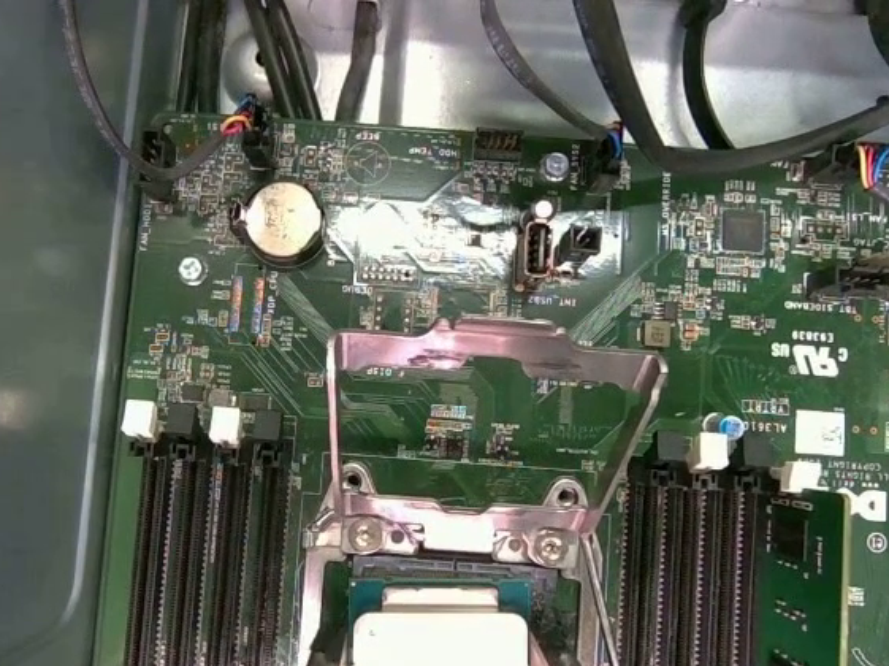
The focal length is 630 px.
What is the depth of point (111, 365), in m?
0.163
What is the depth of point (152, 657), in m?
0.159
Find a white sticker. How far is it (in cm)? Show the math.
Pixel: (818, 428)
Endpoints: (796, 431), (844, 434)
Apparent span = √((844 − 796)² + (434 − 431)²) = 48 px
Real span ≈ 1.3 cm
Distance from the camera = focal length × real span ÷ apparent span = 630 × 1.3 ÷ 48 = 17.1 cm
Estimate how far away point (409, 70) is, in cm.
18.7
